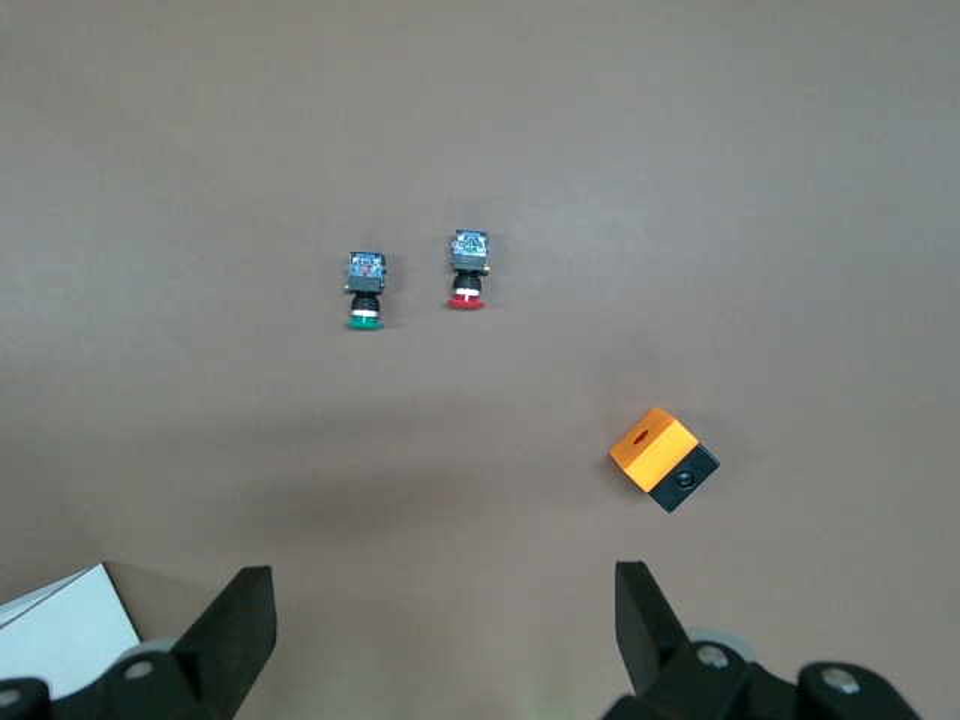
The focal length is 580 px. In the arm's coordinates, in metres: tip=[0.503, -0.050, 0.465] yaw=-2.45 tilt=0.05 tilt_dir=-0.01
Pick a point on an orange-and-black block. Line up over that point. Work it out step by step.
Orange-and-black block: at (662, 456)
Going straight down, the gripper lands at: (484, 379)
Offset right in the image ≈ 0.173 m
Offset up in the image ≈ -0.069 m
Image right, in the arm's axes = (cos(yaw), sin(yaw)) = (cos(-2.45), sin(-2.45)) = (-0.770, -0.638)
Image up, in the arm's axes = (-sin(yaw), cos(yaw)) = (0.638, -0.770)
Move = offset right * image right + offset up * image up = 0.173 * (-0.770, -0.638) + (-0.069) * (0.638, -0.770) = (-0.177, -0.057) m
Goal = tip + move = (0.503, -0.050) + (-0.177, -0.057) = (0.326, -0.107) m
Distance to move = sqrt((-0.177)^2 + (-0.057)^2) = 0.186 m
Lined up before moving (within 0.02 m)? 0.186 >= 0.02, so no
